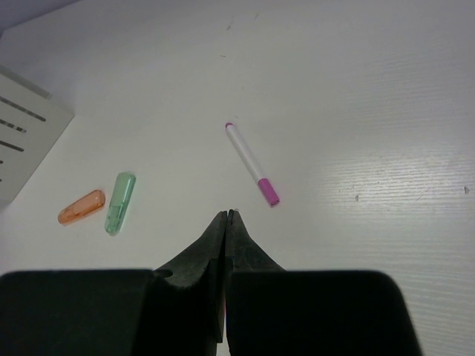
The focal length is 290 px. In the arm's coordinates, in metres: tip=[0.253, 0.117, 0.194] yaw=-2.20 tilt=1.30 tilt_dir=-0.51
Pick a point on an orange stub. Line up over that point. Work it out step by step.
Orange stub: at (93, 202)
Where the gripper would land: (301, 258)
Offset right in the picture ≈ -0.284 m
Offset up in the picture ≈ 0.093 m
Picture right, in the arm's axes = (cos(yaw), sin(yaw)) = (cos(-2.20), sin(-2.20)) = (-0.589, -0.808)
Picture up, in the arm's axes = (-sin(yaw), cos(yaw)) = (0.808, -0.589)
Move = offset right * picture right + offset up * picture up = -0.284 * (-0.589, -0.808) + 0.093 * (0.808, -0.589) = (0.242, 0.175) m
Target = tip + move = (0.253, 0.117) + (0.242, 0.175) = (0.495, 0.292) m
Distance to move = sqrt(0.242^2 + 0.175^2) = 0.299 m
Already lined up (within 0.02 m)? 0.299 >= 0.02, so no
